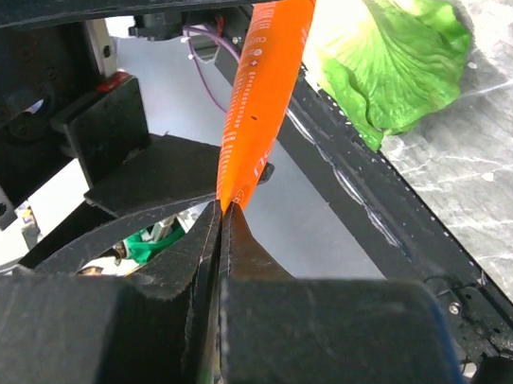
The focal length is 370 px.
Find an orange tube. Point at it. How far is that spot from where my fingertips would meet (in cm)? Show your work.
Where the fingertips would meet: at (223, 209), depth ≈ 14.9 cm
Orange tube: at (274, 43), depth ≈ 16.1 cm
Ahead = object depth - fingertip depth = 16.1 - 14.9 = 1.2 cm
Right of the fingertips ≈ 2.2 cm
Down from the fingertips ≈ -7.1 cm
Straight-line distance = sqrt(ahead^2 + right^2 + down^2) = sqrt(1.2^2 + 2.2^2 + (-7.1)^2) = 7.5 cm
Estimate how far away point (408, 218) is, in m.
0.433
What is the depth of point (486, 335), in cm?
39.6
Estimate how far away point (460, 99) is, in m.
0.351
